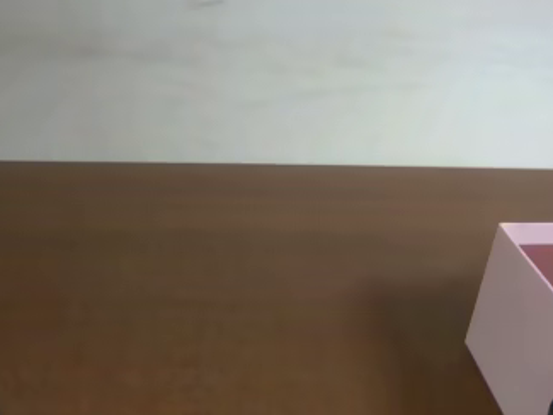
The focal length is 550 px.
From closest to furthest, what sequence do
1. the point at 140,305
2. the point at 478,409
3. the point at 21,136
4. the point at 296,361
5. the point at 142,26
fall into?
1. the point at 478,409
2. the point at 296,361
3. the point at 140,305
4. the point at 142,26
5. the point at 21,136

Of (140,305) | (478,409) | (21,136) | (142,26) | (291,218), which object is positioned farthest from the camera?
(21,136)

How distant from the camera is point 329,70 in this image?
1.945ft

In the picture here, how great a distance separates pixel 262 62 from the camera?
0.586 meters

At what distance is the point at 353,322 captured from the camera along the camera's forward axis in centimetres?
38.9

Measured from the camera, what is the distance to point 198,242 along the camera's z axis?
1.580 ft

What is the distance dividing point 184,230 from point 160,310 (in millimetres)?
117

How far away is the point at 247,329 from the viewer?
380 mm

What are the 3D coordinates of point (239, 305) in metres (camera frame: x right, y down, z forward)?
(-0.028, 0.072, 0.404)

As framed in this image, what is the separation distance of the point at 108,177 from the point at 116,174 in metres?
0.012

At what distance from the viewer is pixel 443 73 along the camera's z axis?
1.968 ft

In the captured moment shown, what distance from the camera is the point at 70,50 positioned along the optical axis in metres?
0.573

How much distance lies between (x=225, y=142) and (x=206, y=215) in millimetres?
129

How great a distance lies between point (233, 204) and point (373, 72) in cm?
20.8

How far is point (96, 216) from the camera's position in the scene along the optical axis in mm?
517

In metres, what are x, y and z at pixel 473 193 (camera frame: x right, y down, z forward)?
(0.209, -0.015, 0.586)

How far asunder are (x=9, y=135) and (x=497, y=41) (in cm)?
53.5

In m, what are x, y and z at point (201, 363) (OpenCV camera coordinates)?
(-0.048, 0.100, 0.349)

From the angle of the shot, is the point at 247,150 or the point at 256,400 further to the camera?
the point at 247,150

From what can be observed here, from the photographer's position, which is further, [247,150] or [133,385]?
[247,150]

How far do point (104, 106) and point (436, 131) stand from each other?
367mm

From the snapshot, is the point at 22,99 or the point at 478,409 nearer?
the point at 478,409

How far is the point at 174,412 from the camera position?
312 millimetres
